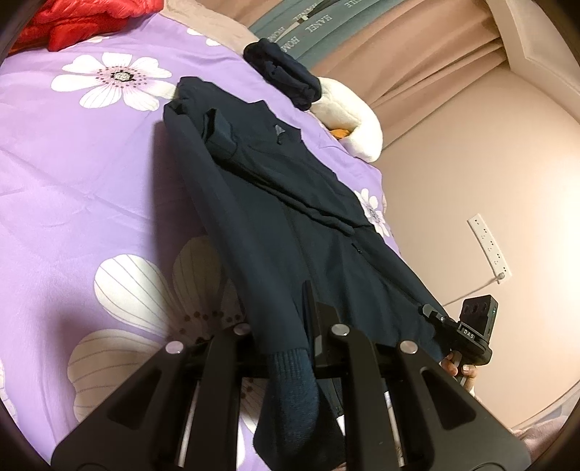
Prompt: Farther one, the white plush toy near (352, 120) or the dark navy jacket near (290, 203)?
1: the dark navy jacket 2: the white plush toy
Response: 2

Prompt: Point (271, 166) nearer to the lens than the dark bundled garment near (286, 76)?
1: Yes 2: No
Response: 1

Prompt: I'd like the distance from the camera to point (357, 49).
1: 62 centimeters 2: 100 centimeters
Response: 2

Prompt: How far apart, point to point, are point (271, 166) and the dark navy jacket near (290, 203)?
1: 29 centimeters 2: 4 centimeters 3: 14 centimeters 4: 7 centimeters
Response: 4

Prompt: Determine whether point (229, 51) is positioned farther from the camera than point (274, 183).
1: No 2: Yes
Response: 2

